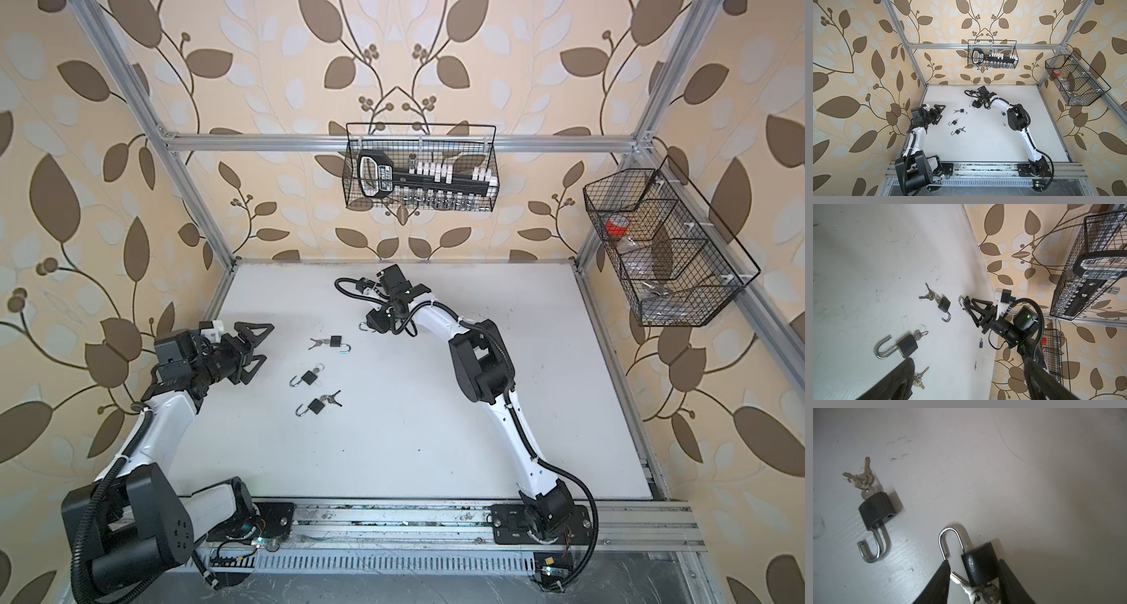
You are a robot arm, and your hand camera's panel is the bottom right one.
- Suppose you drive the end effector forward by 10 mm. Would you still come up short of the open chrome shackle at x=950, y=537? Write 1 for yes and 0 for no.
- 1
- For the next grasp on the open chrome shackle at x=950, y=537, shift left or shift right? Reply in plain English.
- Relative to the end effector, the open chrome shackle at x=950, y=537 falls on the left.
